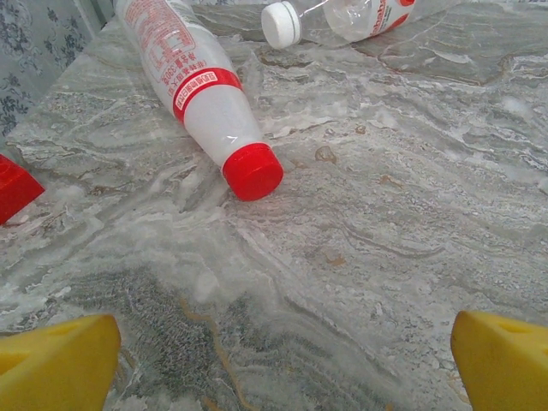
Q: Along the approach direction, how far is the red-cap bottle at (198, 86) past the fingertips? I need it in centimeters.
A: Approx. 13.4 centimeters.
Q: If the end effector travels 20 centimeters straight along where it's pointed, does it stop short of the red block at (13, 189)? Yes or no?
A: no
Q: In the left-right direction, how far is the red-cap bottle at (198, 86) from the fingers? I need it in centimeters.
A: It's 4.9 centimeters left.
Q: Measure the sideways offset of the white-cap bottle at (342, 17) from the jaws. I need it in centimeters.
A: 4.7 centimeters right, approximately.
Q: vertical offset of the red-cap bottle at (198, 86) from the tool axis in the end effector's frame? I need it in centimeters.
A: The gripper should go 5.1 centimeters up.
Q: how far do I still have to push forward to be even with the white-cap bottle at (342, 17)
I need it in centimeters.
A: It's 23.5 centimeters.
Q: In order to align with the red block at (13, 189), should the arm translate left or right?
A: I'd say left.
